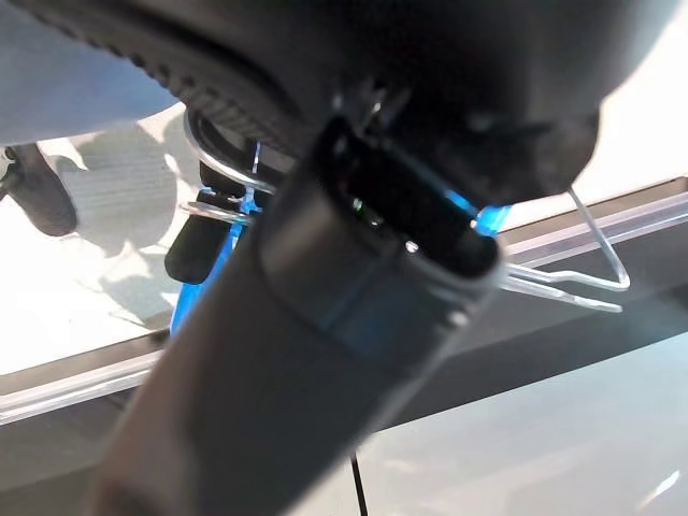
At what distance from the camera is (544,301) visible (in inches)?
19.89

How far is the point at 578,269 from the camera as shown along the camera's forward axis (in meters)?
0.481

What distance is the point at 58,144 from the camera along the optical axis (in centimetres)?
41.5

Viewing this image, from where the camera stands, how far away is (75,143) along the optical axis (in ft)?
1.370

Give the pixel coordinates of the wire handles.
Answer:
(591,282)

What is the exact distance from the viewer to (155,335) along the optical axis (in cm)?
54.8

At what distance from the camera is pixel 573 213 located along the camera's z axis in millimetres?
567

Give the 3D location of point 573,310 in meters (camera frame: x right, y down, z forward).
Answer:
(0.355, 0.056, 0.520)

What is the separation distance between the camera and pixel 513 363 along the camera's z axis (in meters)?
0.556

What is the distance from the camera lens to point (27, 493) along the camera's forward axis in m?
0.528
